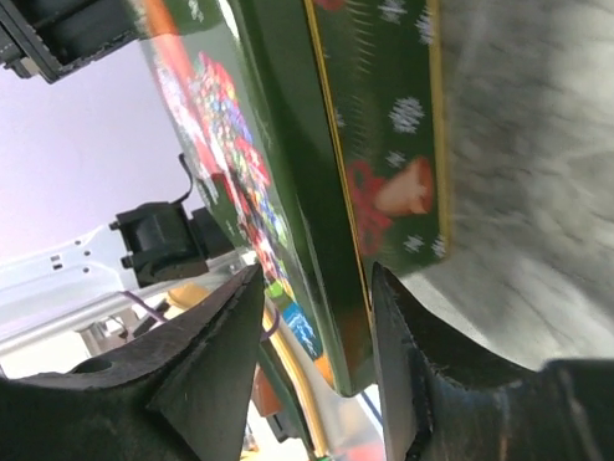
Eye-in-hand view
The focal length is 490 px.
farther one between the spot at pixel (373, 72) and the spot at pixel (119, 324): spot at pixel (119, 324)
measured depth of the spot at pixel (474, 138) (millimetres): 146
nearer the camera, the spot at pixel (336, 244) or the spot at pixel (93, 152): spot at pixel (336, 244)
extra camera distance the spot at pixel (332, 359) compared to the spot at pixel (392, 440) (millimetres): 63
line length the spot at pixel (474, 138) to the spot at pixel (373, 72) (millimetres): 41
